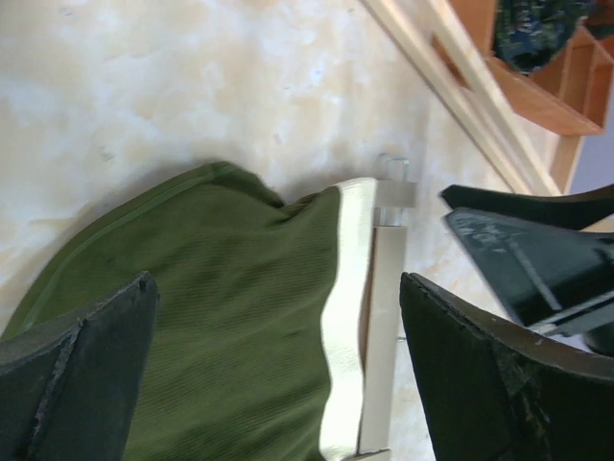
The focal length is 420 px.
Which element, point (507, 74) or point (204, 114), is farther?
point (507, 74)

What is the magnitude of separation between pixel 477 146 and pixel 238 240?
307mm

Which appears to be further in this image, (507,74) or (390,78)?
(507,74)

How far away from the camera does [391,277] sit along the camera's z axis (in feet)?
1.195

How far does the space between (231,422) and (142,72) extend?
0.209 metres

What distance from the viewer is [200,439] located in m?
0.241

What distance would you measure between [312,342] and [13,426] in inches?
9.69

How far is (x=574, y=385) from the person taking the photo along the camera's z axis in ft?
0.213

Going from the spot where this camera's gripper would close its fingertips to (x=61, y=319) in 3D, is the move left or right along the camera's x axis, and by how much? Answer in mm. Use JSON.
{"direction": "left", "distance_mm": 49}

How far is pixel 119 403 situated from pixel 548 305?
237mm

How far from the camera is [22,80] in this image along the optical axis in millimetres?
164

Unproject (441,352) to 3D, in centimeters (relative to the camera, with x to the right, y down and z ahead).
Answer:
(3.6, 3.3, 11.3)

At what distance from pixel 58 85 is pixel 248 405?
0.212 meters

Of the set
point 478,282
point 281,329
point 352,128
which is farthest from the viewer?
point 478,282

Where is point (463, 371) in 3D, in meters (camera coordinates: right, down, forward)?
(0.037, 0.033, 0.101)

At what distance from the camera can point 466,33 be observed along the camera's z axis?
33.3 centimetres

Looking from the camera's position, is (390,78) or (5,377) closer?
(5,377)

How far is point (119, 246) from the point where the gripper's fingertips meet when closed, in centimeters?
9.7

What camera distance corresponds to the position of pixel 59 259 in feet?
0.593

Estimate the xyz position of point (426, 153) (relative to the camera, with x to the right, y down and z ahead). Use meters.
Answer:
(0.105, -0.069, 0.375)

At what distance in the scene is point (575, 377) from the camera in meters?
0.065

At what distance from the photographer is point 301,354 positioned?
0.294m

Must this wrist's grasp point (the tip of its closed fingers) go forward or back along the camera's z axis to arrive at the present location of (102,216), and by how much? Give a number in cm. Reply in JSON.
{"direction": "forward", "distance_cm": 4.5}

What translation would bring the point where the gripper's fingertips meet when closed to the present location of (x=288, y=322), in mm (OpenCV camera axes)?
(-3, 43, 133)

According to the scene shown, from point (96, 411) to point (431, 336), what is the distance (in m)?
0.091

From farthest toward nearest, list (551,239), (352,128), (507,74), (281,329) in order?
(507,74) → (352,128) → (281,329) → (551,239)

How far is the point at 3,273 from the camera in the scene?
16.8 centimetres
